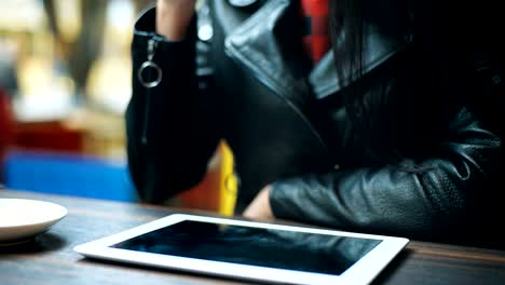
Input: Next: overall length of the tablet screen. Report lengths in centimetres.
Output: 22 centimeters
